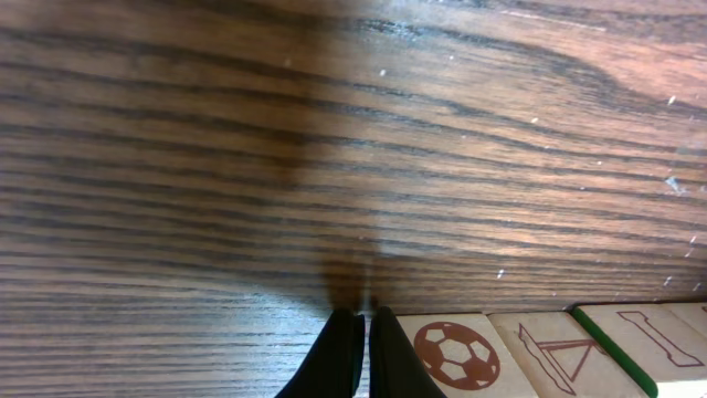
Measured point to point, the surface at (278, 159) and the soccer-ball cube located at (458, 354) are 6.6 cm apart.
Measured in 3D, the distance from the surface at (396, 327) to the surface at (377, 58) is 5.7 cm.
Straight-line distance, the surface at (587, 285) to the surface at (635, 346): 1.9 cm.
